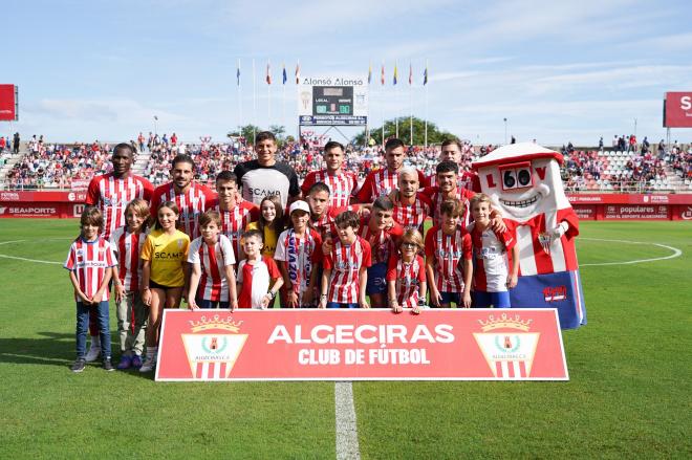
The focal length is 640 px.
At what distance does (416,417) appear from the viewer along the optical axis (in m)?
4.62

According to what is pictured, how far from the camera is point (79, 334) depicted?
19.5 ft

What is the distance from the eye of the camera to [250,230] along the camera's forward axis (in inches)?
239

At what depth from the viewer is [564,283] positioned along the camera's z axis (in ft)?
22.8

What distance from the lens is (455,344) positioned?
5.66 metres

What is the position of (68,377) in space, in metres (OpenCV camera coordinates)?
(-2.48, 1.32, 5.71)

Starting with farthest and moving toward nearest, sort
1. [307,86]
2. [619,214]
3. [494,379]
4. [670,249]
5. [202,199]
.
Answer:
1. [307,86]
2. [619,214]
3. [670,249]
4. [202,199]
5. [494,379]

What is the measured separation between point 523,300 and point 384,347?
2.14 metres

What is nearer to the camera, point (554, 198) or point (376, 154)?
point (554, 198)

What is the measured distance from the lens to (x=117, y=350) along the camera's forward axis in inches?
270

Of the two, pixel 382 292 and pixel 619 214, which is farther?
pixel 619 214

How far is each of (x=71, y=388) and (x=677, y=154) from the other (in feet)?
156

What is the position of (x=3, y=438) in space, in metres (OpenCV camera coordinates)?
(-2.28, 1.39, 4.24)

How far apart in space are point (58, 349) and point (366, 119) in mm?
38204

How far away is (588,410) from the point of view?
4.82 m

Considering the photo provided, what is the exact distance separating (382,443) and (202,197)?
11.3 feet

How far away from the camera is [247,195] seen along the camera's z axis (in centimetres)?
688

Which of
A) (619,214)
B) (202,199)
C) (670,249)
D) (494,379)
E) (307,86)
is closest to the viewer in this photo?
(494,379)

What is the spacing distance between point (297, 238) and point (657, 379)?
3.48 metres

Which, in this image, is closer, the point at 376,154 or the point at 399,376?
the point at 399,376

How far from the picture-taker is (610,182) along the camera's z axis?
124 ft

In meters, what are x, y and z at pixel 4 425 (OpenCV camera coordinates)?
(-2.39, 1.38, 4.48)

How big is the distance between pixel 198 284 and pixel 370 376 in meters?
1.88
